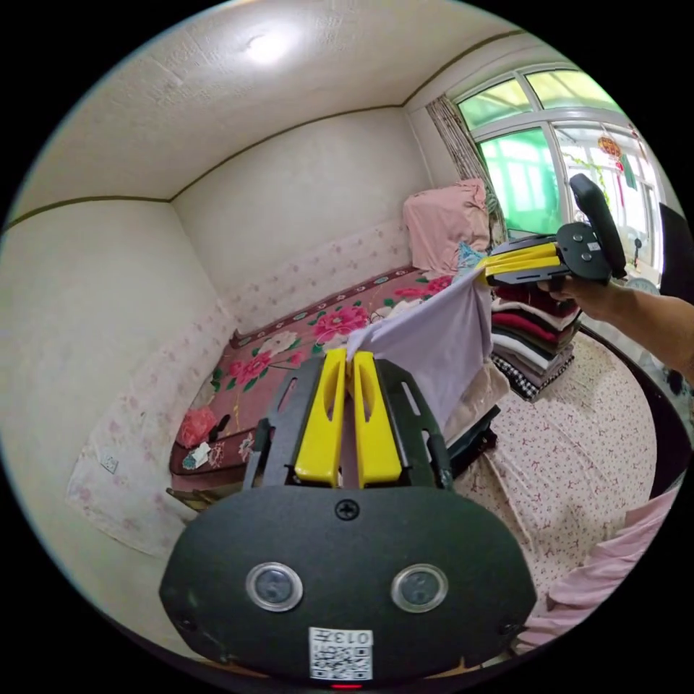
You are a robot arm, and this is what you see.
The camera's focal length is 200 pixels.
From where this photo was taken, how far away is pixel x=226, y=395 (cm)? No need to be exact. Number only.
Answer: 173
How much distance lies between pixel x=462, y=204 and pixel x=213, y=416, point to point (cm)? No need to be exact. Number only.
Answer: 317
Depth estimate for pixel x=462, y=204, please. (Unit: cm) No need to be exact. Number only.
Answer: 160
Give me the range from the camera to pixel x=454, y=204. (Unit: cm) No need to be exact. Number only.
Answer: 166
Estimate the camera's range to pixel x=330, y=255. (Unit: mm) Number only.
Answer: 2629
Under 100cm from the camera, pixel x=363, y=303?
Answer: No.
